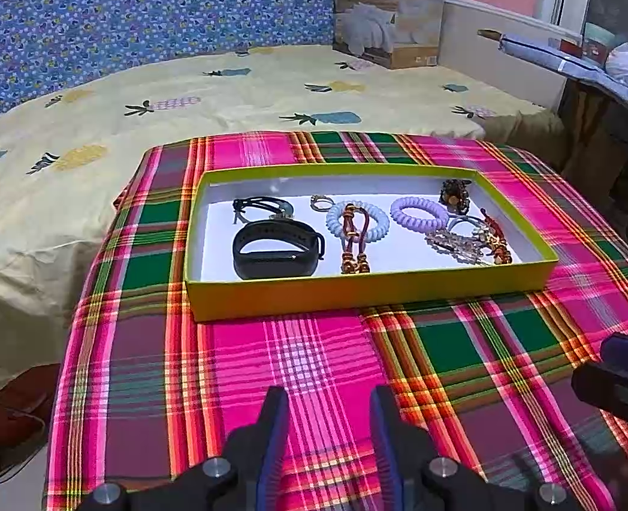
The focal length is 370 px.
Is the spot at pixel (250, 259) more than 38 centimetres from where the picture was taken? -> Nope.
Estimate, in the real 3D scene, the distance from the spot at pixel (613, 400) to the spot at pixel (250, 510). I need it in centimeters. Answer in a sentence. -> The direct distance between the spot at pixel (613, 400) and the spot at pixel (250, 510) works out to 13.8 centimetres.
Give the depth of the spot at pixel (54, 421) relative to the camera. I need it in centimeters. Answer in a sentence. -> Measured from the camera, the spot at pixel (54, 421) is 15.9 centimetres away.
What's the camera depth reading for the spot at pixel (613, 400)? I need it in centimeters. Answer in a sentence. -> The spot at pixel (613, 400) appears at a camera distance of 10.1 centimetres.
